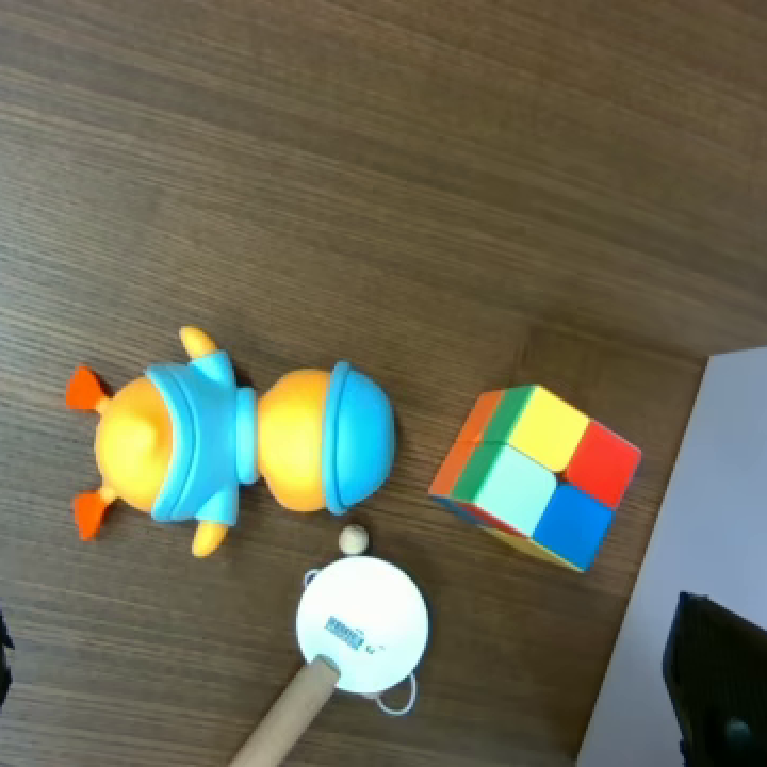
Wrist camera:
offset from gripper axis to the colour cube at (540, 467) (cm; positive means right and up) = 7.1, -6.1
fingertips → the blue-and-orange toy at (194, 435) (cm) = 13.6
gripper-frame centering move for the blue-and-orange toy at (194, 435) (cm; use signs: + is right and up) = -4.6, -4.0
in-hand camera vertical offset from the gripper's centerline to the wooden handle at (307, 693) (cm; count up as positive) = -14.3
